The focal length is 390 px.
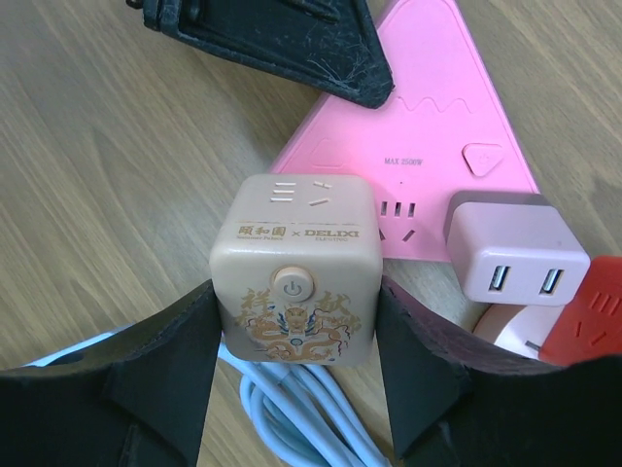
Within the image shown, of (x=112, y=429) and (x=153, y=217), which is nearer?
(x=112, y=429)

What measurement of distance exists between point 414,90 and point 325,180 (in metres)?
0.048

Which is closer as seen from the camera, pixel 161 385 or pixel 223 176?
pixel 161 385

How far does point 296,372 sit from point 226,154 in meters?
0.131

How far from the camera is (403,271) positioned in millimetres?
217

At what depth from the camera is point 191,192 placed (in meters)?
0.230

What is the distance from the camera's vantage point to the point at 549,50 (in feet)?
0.675

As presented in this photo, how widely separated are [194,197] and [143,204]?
0.033 metres

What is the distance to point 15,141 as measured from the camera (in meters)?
0.242

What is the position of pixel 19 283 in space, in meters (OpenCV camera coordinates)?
(-0.188, 0.030, 0.243)

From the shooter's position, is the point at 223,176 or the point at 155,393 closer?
the point at 155,393

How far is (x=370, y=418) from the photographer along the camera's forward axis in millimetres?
221

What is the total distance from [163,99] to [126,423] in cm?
20.5

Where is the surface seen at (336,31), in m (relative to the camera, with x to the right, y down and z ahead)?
(0.008, -0.070, 0.131)

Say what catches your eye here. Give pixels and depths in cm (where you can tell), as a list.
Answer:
- beige socket cube [293,253]: 12.0 cm
- white cable [293,419]

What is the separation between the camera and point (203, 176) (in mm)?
229

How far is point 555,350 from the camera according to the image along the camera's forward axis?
17.0cm

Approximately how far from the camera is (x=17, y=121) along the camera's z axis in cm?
24.1
